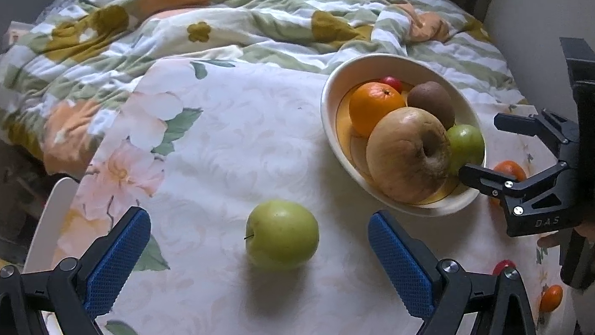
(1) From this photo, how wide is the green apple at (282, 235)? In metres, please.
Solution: About 0.052 m.
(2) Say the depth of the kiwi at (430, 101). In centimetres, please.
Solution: About 22.7 cm.
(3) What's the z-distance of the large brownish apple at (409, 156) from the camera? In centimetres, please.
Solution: About 15.2 cm.
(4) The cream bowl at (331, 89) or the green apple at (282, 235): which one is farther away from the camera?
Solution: The cream bowl.
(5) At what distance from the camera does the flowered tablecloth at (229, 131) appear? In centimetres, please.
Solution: About 26.5 cm.
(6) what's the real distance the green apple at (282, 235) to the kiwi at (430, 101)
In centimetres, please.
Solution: About 20.3 cm.
